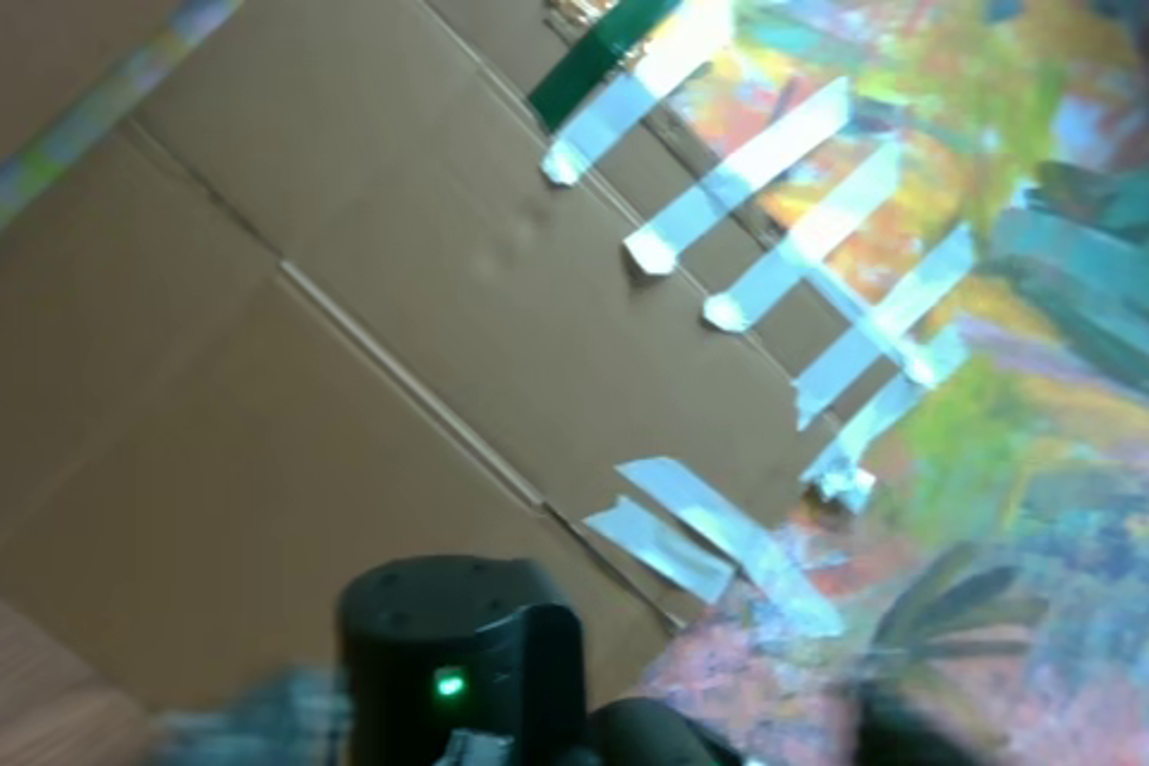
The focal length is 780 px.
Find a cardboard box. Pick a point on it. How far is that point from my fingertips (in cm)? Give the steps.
Where the fingertips would meet: at (583, 707), depth ≈ 9.5 cm
Cardboard box: at (305, 357), depth ≈ 83.3 cm
Forward = object depth - fingertip depth = 83.3 - 9.5 = 73.8 cm
Right of the fingertips ≈ -30.6 cm
Down from the fingertips ≈ -11.3 cm
Total distance = sqrt(forward^2 + right^2 + down^2) = sqrt(73.8^2 + (-30.6)^2 + (-11.3)^2) = 80.7 cm
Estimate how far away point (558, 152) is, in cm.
87.6
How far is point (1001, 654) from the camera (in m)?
0.989
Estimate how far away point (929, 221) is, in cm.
95.1
